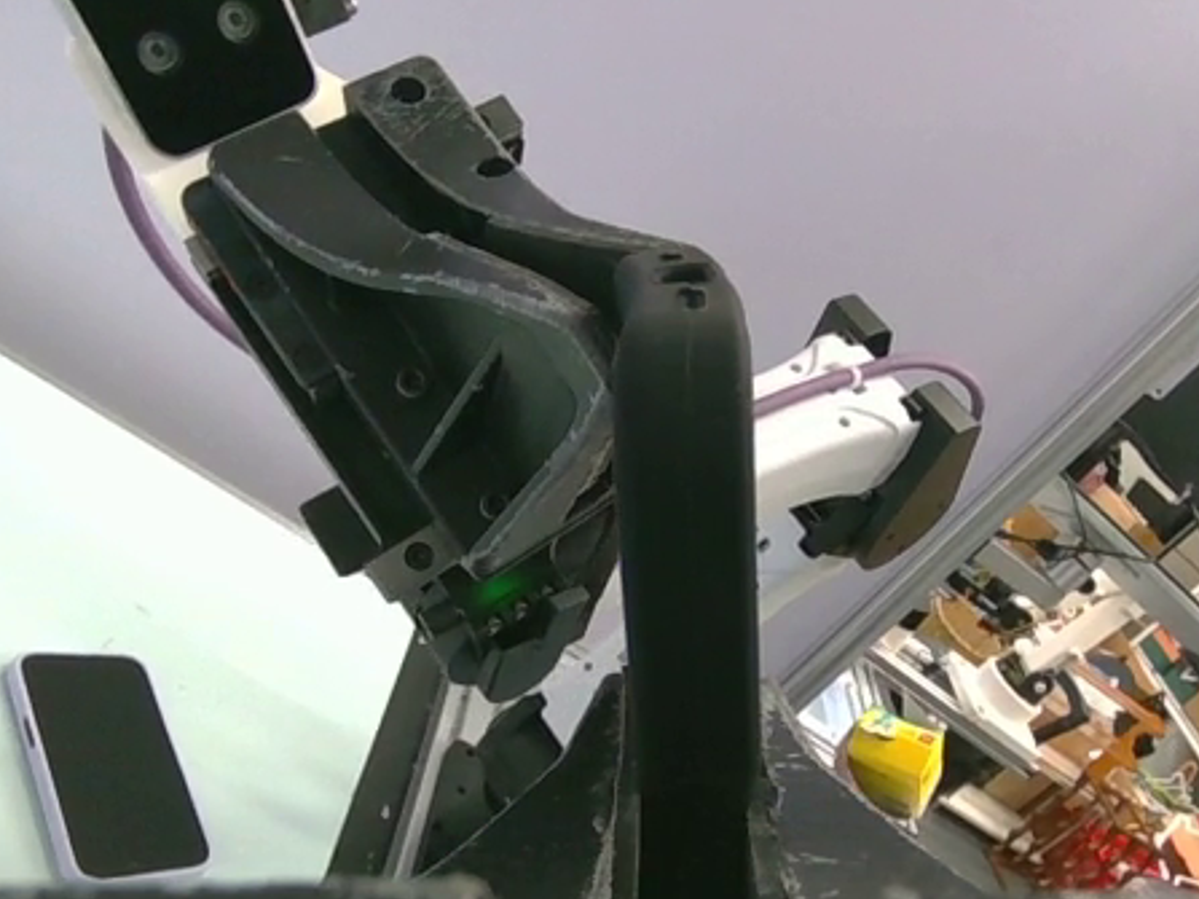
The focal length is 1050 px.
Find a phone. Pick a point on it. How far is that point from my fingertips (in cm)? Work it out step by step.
Where the fingertips would meet: at (699, 688), depth ≈ 14.9 cm
Phone: at (122, 817), depth ≈ 55.4 cm
Forward = object depth - fingertip depth = 55.4 - 14.9 = 40.5 cm
Right of the fingertips ≈ -31.3 cm
Down from the fingertips ≈ 11.7 cm
Total distance = √(forward² + right² + down²) = √(40.5² + (-31.3)² + 11.7²) = 52.5 cm
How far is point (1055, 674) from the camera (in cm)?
170.1
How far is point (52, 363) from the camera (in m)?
0.83
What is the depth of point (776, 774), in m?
0.10
